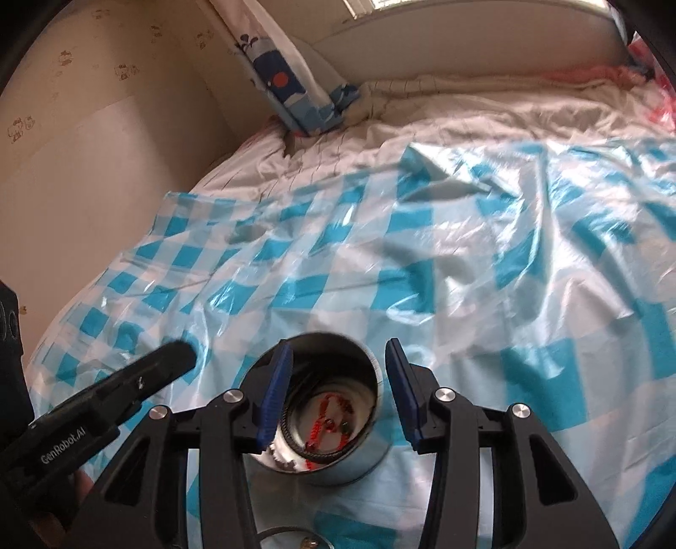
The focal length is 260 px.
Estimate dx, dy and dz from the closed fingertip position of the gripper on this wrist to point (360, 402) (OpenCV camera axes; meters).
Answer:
(0.013, 0.042, 0.029)

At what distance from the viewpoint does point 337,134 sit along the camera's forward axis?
0.74 meters

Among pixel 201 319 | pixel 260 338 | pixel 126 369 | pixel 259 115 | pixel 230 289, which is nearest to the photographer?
pixel 126 369

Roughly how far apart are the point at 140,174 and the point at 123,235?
0.24 metres

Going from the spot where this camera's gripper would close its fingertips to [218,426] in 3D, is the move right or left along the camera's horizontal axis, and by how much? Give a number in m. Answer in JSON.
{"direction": "left", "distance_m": 0.037}

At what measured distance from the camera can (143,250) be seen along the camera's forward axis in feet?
1.50

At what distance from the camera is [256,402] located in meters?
0.08

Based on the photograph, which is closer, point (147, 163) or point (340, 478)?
point (340, 478)

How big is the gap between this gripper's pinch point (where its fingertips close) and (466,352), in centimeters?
8.2

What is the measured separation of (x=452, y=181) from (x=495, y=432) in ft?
1.09

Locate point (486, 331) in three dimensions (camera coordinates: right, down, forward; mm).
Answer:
(95, 31, 148)

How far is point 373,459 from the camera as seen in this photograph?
12.8 centimetres

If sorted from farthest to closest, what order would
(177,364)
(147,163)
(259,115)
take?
1. (259,115)
2. (147,163)
3. (177,364)

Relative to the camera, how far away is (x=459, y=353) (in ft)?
0.50

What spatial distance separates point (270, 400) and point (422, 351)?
13.3 centimetres

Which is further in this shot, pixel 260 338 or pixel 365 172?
pixel 365 172

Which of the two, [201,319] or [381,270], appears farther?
[201,319]

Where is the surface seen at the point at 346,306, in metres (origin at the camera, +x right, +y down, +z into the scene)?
(0.006, 0.021, 0.240)

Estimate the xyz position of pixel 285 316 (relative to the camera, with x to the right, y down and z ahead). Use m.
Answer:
(-0.054, 0.032, 0.253)

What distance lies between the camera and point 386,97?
28.79 inches

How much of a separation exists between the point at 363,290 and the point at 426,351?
3.51 inches

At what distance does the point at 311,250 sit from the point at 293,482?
0.920 feet

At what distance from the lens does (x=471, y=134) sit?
389 millimetres

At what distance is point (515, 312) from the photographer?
143 millimetres

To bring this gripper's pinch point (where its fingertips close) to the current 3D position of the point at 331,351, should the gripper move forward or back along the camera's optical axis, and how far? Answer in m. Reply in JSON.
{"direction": "forward", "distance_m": 0.046}

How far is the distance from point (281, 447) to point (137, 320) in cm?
37.5

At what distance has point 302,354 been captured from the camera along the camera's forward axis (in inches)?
7.17
